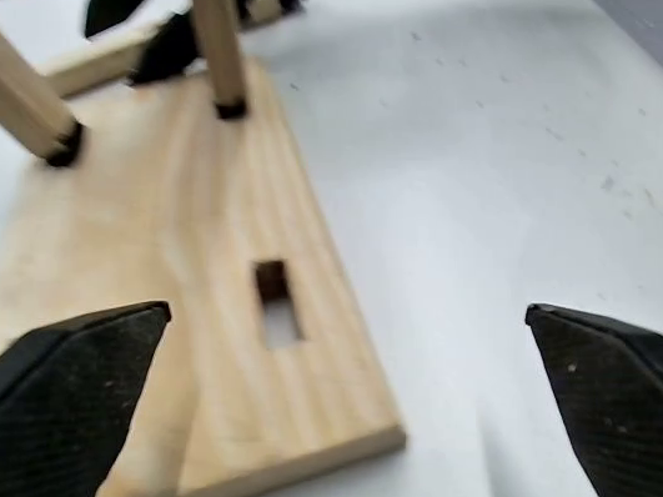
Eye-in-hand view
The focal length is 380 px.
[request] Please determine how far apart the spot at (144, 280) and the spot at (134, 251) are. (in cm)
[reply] 1.8 cm
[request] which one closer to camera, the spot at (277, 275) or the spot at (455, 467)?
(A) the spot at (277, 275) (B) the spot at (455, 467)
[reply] B
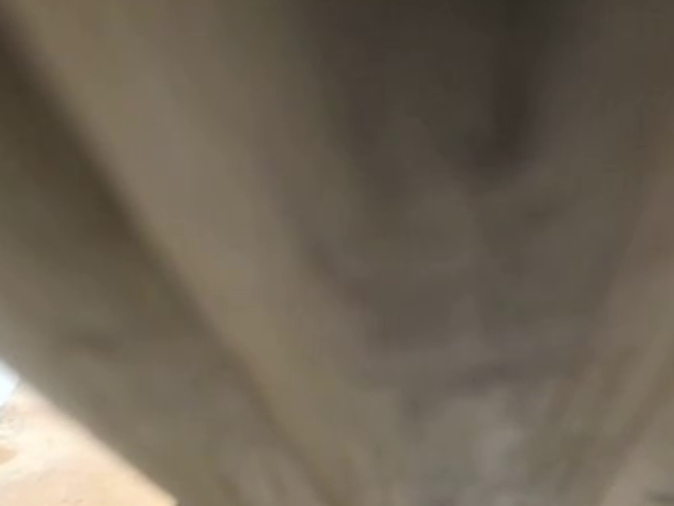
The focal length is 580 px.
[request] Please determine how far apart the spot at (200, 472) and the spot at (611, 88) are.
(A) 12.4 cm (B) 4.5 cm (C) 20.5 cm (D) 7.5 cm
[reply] B
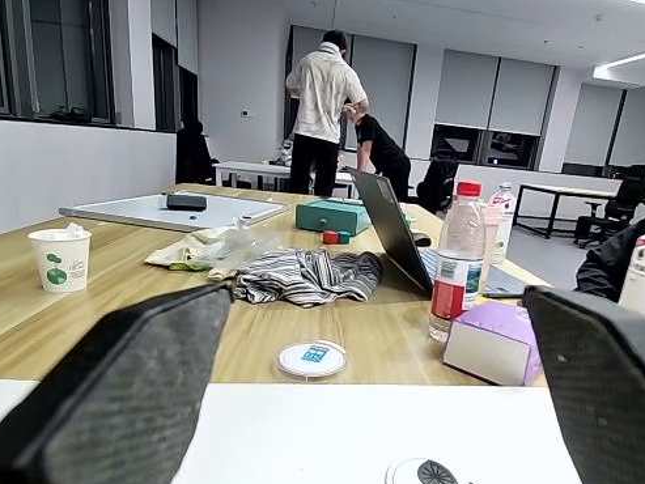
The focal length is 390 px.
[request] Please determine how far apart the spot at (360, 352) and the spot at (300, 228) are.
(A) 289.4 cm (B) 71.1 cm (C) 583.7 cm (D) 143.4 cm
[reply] B
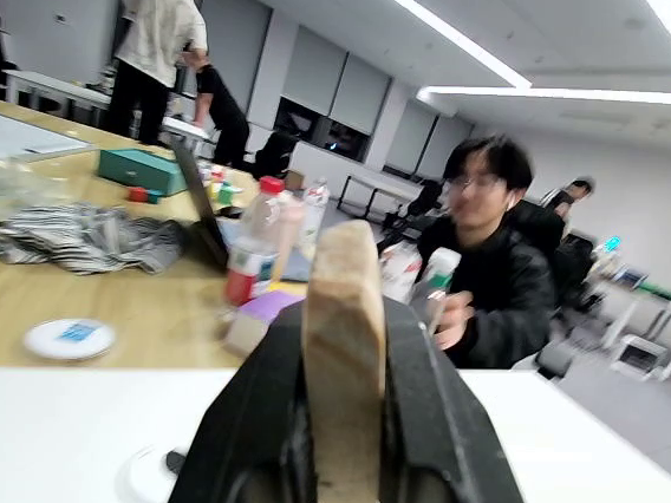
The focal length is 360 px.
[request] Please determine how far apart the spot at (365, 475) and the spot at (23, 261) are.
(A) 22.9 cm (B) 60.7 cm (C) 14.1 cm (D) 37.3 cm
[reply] B
